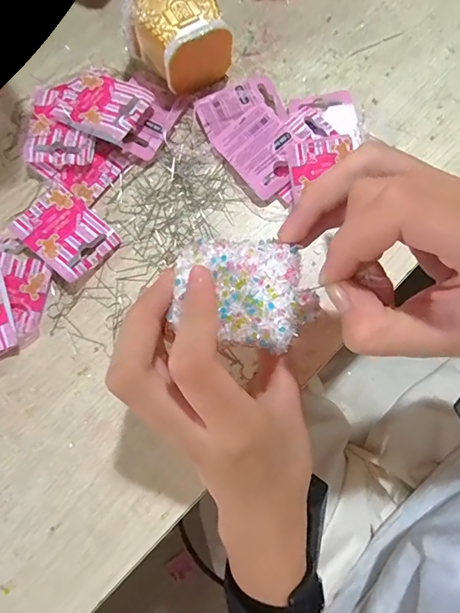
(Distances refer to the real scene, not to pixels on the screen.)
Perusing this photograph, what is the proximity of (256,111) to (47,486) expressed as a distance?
274mm

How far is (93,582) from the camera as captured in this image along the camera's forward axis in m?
0.238

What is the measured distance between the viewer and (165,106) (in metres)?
0.301

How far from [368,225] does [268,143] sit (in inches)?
6.30

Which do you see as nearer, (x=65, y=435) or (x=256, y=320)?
(x=256, y=320)

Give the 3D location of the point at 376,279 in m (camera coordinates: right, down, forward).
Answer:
(0.059, -0.011, 0.170)

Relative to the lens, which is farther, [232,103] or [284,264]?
[232,103]

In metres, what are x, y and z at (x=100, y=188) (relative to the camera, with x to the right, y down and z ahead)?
(-0.089, -0.081, 0.288)

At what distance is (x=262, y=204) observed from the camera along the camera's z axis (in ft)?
0.945

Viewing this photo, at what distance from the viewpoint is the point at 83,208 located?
27.8cm

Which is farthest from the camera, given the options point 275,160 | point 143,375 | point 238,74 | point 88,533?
point 238,74

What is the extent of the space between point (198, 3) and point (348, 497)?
0.396m

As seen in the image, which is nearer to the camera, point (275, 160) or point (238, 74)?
point (275, 160)

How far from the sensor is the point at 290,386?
0.714 ft

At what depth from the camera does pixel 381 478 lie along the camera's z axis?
14.63 inches

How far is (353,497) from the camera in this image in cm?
36.6

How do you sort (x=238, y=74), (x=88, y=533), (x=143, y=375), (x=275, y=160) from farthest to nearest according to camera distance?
(x=238, y=74) → (x=275, y=160) → (x=88, y=533) → (x=143, y=375)

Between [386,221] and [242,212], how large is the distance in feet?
0.505

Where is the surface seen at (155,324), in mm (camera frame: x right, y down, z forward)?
(-32, 8, 179)

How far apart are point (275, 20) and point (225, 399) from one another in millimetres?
301

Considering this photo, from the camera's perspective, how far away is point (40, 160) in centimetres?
28.3

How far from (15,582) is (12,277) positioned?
179 mm

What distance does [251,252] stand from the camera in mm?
185
